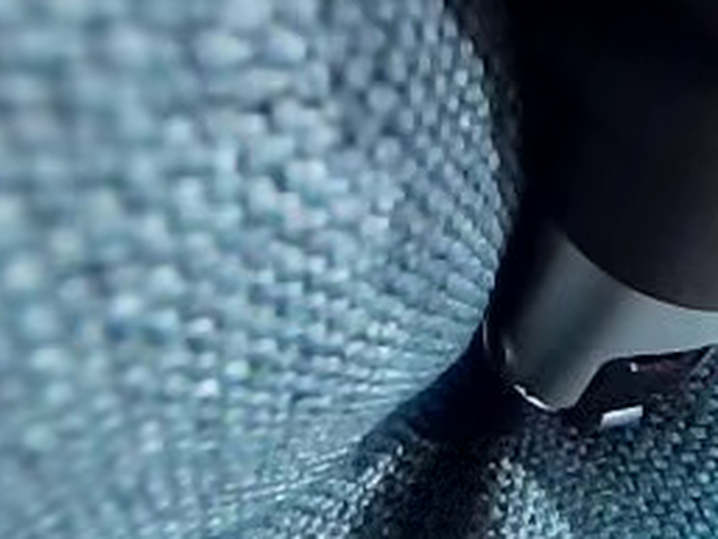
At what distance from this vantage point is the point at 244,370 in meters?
0.07

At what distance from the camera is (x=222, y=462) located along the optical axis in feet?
0.25

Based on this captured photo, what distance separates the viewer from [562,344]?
7.8cm

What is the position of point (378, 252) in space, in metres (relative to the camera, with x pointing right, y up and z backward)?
(0.002, 0.001, -0.068)

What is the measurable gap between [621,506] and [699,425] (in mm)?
12

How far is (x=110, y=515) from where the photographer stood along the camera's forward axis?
76 millimetres

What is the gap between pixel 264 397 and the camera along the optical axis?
2.83 inches

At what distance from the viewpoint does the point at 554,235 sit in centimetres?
6.7

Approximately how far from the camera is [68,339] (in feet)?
0.19

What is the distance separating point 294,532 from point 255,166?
4.0cm

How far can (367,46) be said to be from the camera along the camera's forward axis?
5.9cm

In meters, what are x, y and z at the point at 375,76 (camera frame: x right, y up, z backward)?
(0.001, 0.014, -0.061)

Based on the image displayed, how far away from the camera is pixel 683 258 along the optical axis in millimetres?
65

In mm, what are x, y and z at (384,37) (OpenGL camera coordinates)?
(2, 17, -60)
